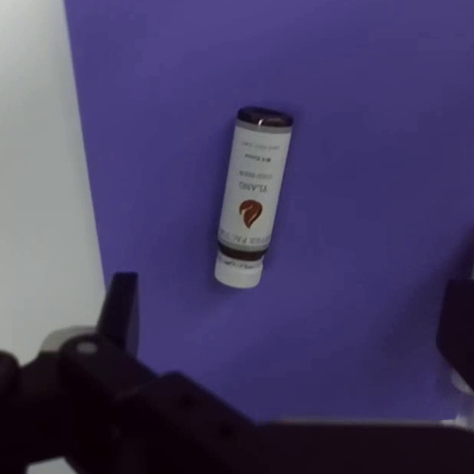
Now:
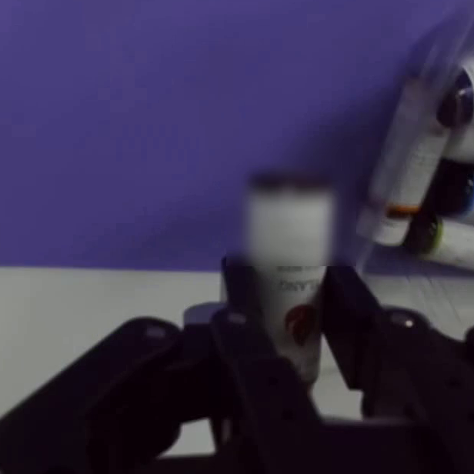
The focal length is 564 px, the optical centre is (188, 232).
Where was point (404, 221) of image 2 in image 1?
out of view
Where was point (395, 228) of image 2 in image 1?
out of view
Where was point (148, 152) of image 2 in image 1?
[256, 340]
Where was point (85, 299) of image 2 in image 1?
hidden
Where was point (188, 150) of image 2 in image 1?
[291, 333]
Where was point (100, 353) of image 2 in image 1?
on the gripper
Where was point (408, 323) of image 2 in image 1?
on the gripper
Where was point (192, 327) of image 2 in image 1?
on the gripper
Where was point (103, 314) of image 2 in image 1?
out of view
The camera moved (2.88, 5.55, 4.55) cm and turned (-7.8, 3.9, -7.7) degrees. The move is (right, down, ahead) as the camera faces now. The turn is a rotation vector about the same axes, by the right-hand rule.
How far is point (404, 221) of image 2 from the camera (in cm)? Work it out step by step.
In image 1: out of view, so can't triangulate
Depth by eye ≈ 25.9 cm
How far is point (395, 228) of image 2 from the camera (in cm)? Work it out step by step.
In image 1: out of view, so can't triangulate
Depth by eye ≈ 25.9 cm
